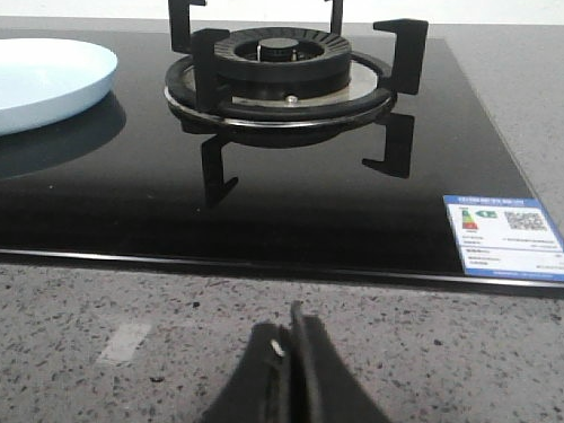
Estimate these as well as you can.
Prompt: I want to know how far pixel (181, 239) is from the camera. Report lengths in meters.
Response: 0.251 meters

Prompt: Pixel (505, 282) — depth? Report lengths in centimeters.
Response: 22.2 centimeters

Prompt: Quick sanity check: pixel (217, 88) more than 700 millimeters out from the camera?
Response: nope

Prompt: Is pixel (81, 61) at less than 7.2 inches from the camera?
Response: nope

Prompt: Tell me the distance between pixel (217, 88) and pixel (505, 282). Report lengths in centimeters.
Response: 22.7 centimeters

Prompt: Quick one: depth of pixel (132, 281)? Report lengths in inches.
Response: 9.1 inches

